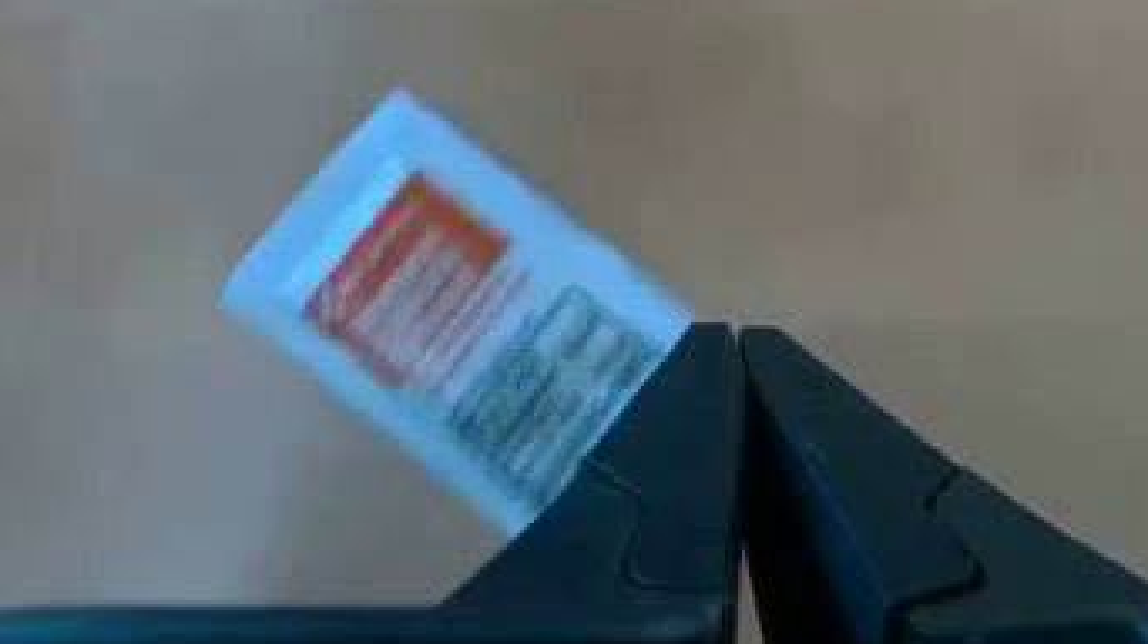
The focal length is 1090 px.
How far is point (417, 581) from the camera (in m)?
0.120
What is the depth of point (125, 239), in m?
0.130
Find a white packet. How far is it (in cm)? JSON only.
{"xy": [464, 316], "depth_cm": 12.6}
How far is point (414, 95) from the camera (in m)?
0.132
